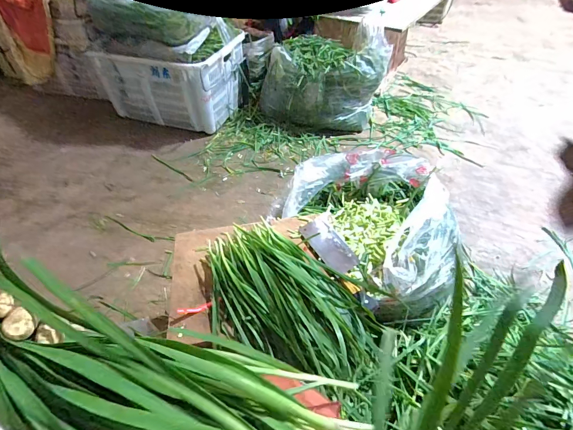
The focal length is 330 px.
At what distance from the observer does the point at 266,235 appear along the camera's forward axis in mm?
800

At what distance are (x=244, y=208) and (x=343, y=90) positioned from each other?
2.301ft

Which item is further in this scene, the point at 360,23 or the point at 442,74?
the point at 442,74

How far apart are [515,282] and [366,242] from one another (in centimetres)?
57.7

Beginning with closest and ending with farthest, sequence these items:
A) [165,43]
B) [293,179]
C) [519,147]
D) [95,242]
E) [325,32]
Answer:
[293,179], [95,242], [165,43], [519,147], [325,32]

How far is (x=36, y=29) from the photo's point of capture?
1580 millimetres

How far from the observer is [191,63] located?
4.521 feet

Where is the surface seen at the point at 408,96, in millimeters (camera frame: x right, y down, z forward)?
(677, -657, 1852)

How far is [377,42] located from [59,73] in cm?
159.9

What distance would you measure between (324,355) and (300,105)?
1.209m

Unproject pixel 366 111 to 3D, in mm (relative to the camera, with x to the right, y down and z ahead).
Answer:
(382, -491, 1589)

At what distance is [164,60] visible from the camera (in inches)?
55.49

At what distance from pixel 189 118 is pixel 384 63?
3.020 feet

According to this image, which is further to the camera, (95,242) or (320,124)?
(320,124)

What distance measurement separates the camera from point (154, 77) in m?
1.454

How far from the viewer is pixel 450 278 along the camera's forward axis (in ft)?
2.664

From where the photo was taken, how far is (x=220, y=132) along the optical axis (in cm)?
163.0

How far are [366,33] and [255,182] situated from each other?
0.792 meters

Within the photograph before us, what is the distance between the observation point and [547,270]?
104.1 cm

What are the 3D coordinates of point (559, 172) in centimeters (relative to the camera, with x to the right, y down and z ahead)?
(110.9, -17.3, 135.2)

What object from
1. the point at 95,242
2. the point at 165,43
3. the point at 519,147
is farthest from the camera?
the point at 519,147

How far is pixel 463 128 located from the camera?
1625mm
